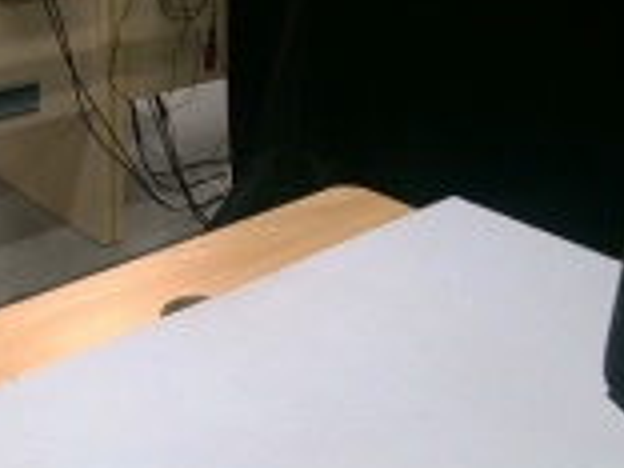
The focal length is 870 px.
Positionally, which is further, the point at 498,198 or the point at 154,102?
the point at 154,102

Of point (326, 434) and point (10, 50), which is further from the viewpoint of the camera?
point (10, 50)

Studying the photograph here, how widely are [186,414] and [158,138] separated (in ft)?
5.218

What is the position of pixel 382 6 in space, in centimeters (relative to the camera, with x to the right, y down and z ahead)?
(12.1, -41.8, 163.3)

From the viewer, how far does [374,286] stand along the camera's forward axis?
1.948 feet

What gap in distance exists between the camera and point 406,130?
5.763 ft

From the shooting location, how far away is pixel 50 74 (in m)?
1.616

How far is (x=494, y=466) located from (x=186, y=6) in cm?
152.3

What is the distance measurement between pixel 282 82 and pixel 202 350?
1149mm

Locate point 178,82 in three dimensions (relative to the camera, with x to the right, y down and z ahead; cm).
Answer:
(-29.4, -33.4, 188.2)

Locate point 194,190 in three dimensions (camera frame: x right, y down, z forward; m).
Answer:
(-0.285, -0.105, 2.076)

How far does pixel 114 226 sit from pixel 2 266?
0.265m

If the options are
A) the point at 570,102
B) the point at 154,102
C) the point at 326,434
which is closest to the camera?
the point at 326,434

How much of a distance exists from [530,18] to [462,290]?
3.272 feet

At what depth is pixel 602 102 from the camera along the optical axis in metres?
1.437

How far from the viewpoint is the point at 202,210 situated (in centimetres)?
203.8

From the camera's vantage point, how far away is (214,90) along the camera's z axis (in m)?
2.072

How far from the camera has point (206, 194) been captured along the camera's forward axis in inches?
82.24

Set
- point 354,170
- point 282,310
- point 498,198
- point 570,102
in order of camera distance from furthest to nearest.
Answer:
point 354,170
point 498,198
point 570,102
point 282,310

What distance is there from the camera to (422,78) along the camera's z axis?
5.549ft

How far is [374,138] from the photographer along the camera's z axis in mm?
1772

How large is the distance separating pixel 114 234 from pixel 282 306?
55.10 inches

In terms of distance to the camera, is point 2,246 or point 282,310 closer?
point 282,310
